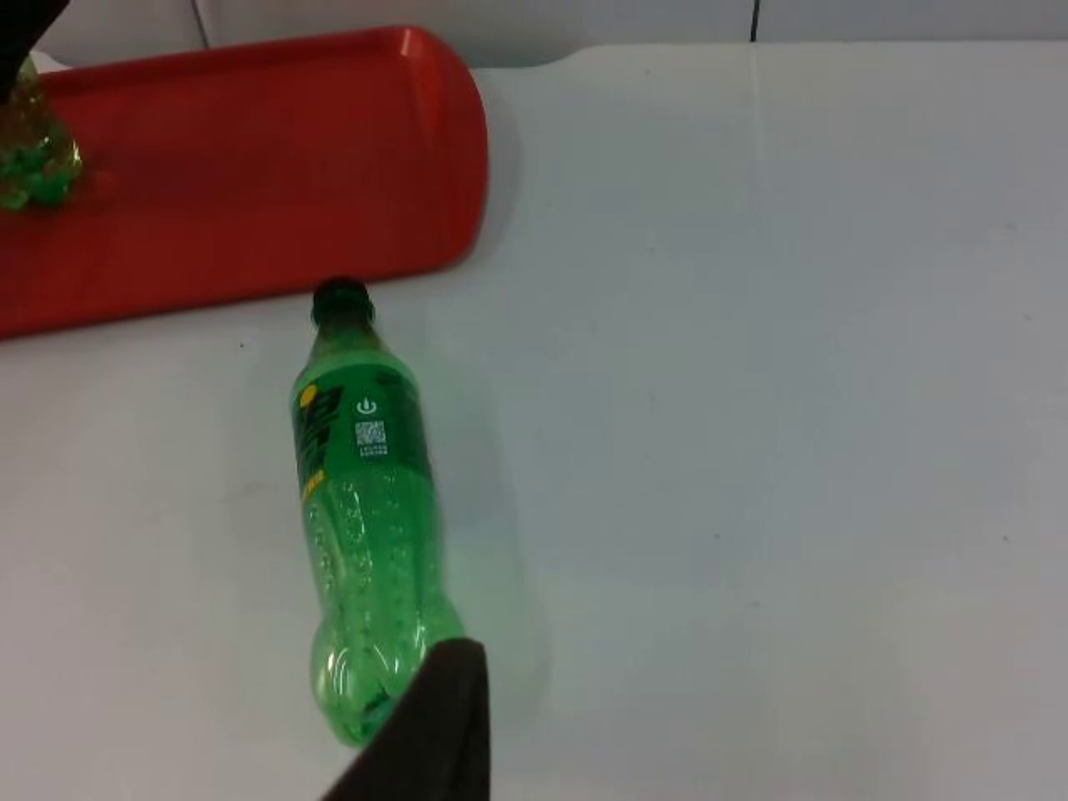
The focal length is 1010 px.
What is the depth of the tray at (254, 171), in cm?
63.0
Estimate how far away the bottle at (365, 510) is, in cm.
42.0
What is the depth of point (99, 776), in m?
0.407
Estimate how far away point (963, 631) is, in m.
0.426
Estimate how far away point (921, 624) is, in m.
0.430
